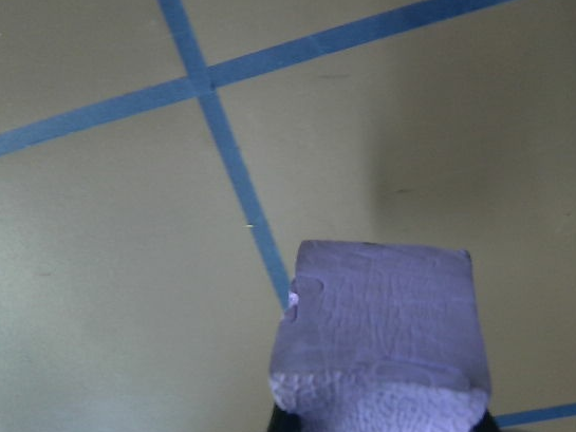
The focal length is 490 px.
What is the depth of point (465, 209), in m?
0.23
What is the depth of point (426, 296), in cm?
13.9
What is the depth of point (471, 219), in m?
0.23
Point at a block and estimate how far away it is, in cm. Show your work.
Pixel: (383, 357)
Opposite edges: (271, 359), (486, 359)
Apparent size = 486 − 271 = 215 px
True size ≈ 5.6 cm
Depth = focal length × true size / apparent size = 490 × 5.6 / 215 = 12.8 cm
